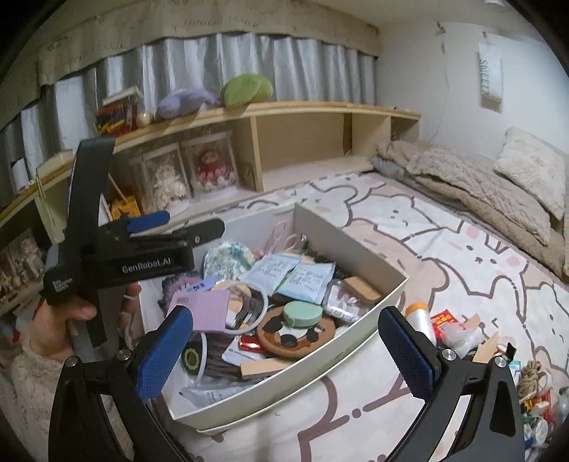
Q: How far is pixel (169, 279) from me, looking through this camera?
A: 32.4 cm
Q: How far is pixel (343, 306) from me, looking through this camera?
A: 27.5 cm
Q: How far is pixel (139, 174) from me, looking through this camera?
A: 52.1 cm
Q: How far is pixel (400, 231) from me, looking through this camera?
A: 54.3 cm
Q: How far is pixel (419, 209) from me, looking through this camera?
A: 62.8 cm
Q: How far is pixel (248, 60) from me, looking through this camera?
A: 67.0 cm
